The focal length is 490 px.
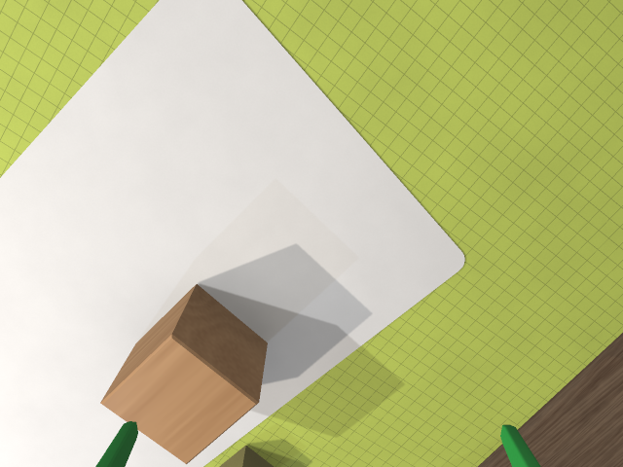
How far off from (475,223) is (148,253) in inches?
7.84

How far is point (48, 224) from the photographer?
0.959ft

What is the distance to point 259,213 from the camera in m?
0.291

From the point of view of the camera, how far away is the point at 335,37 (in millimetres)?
258

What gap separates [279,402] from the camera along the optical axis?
0.338 meters

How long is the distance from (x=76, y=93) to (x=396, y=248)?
0.662ft

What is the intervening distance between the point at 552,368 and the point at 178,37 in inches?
12.25

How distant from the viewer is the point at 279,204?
28.9 cm

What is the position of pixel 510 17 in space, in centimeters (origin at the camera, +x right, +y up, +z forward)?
(10.4, 11.3, 25.5)

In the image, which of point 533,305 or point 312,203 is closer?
point 312,203

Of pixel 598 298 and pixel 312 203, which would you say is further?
pixel 598 298

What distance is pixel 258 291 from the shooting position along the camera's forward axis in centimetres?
30.8

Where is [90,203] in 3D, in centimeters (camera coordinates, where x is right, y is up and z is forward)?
(-13.0, 1.7, 28.8)

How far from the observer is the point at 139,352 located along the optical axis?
11.15 inches

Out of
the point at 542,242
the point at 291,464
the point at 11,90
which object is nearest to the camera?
the point at 11,90

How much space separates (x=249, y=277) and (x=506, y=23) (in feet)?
0.665

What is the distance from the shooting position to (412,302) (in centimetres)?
31.1
